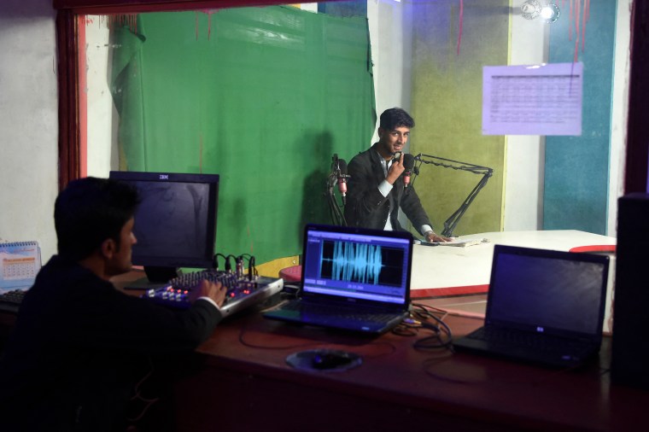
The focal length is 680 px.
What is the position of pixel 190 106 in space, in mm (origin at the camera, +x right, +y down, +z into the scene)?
(-639, -525, 3236)

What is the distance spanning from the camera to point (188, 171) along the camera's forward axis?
10.8 feet

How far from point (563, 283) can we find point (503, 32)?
3565mm

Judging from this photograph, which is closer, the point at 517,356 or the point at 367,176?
the point at 517,356

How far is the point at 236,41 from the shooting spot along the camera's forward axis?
11.8ft

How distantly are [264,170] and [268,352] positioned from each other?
90.9 inches

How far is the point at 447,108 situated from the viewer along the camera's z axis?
494cm

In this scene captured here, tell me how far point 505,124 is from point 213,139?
174 centimetres

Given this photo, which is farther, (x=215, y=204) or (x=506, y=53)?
(x=506, y=53)

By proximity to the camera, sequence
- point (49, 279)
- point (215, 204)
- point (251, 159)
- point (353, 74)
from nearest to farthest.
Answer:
point (49, 279) < point (215, 204) < point (251, 159) < point (353, 74)

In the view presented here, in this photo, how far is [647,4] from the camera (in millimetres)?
1676

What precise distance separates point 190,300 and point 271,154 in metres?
2.18

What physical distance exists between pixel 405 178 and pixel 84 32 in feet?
7.15

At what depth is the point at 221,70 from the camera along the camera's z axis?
11.4 feet

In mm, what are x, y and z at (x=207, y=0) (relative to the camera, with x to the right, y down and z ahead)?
(-403, -745, 2338)

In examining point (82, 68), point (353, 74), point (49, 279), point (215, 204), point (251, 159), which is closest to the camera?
point (49, 279)

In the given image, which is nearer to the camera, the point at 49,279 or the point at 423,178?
the point at 49,279

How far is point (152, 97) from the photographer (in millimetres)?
2973

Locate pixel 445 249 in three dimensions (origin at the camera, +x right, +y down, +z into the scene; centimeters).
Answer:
(63, 17, 351)

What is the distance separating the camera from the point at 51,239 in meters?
2.66

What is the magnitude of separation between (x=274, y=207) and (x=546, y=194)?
89.3 inches

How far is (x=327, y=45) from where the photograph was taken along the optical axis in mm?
4328

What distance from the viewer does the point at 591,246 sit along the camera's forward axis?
12.1 feet
